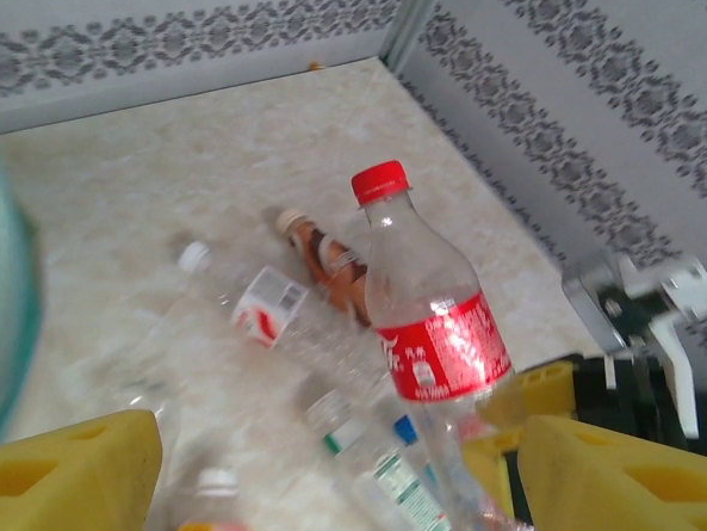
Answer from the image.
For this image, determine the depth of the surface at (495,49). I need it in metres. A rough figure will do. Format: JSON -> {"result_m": 0.70}
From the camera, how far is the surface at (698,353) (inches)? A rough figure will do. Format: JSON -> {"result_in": 26}
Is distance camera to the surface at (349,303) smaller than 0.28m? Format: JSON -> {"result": false}
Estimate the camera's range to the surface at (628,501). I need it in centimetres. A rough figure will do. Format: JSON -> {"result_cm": 6}
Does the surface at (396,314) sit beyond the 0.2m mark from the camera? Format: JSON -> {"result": true}
